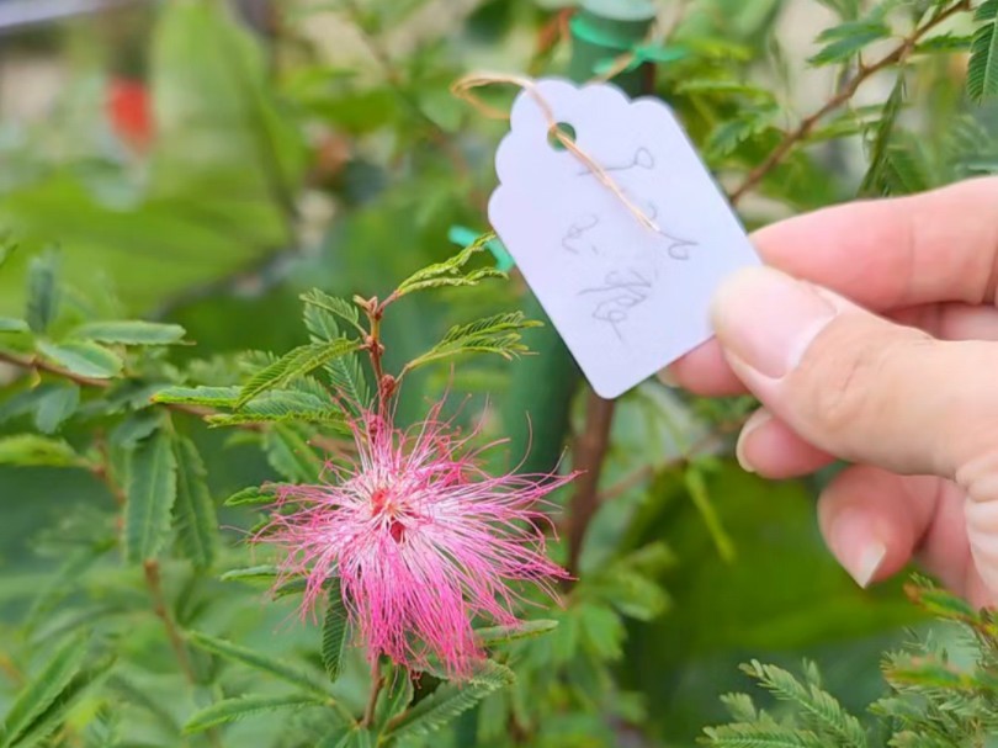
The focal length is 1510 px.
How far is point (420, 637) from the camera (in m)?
0.22
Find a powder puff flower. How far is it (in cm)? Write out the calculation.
Location: (417, 540)
Edge pixels: (276, 508), (564, 574)
Span in pixels = sqrt((564 - 276)^2 + (574 - 508)^2) = 295 px
Real span ≈ 4.4 cm
Distance from the camera = focal length * real span / span in pixels = 1510 * 4.4 / 295 = 22.5 cm
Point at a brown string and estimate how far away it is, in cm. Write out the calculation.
Location: (552, 130)
Edge pixels: (466, 75), (658, 228)
Span in pixels = sqrt((658 - 466)^2 + (228 - 75)^2) = 246 px
Real span ≈ 4.2 cm
Distance from the camera = focal length * real span / span in pixels = 1510 * 4.2 / 246 = 25.8 cm
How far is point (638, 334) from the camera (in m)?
0.26
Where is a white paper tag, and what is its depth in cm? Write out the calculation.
Location: (605, 239)
Edge pixels: (556, 79), (667, 362)
Span in pixels = sqrt((667 - 556)^2 + (362 - 79)^2) = 304 px
Real span ≈ 5.2 cm
Distance from the camera = focal length * real span / span in pixels = 1510 * 5.2 / 304 = 25.8 cm
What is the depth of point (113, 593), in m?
0.29
